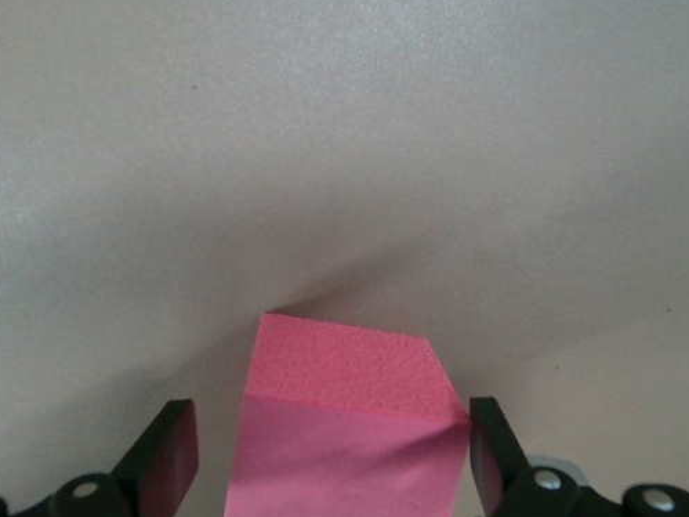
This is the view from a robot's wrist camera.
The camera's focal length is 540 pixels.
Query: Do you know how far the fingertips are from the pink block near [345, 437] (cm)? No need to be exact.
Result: 3 cm
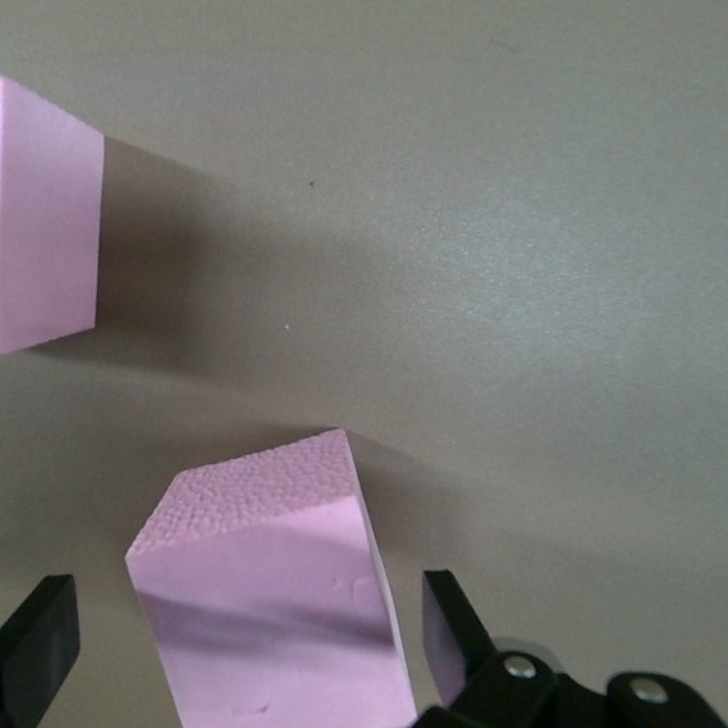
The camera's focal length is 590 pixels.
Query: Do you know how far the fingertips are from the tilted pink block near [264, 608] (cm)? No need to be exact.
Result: 2 cm
